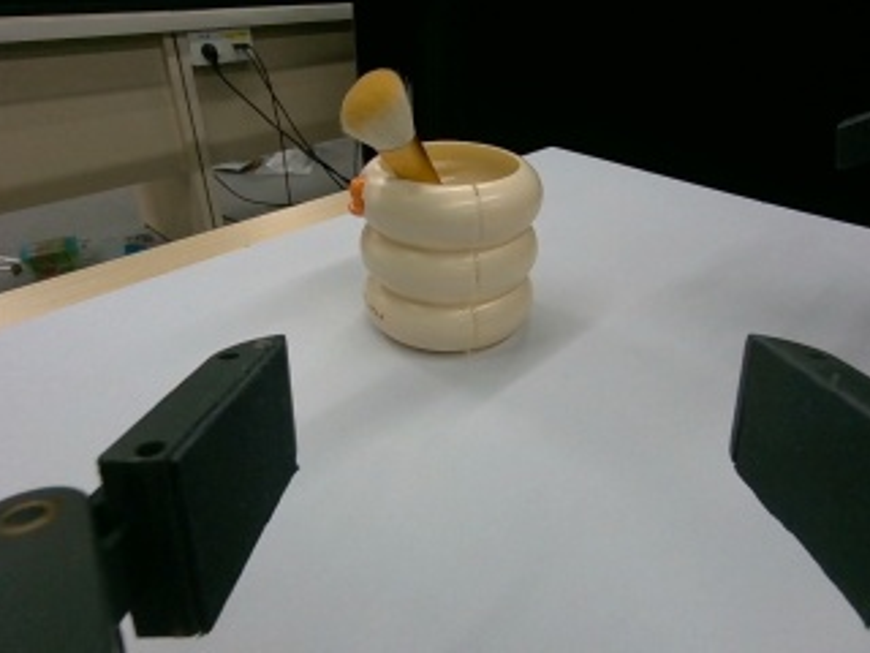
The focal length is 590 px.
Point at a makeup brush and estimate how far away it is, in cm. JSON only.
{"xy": [376, 123], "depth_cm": 25.9}
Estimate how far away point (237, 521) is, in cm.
7.8
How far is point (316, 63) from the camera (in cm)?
178.8
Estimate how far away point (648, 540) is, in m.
0.24
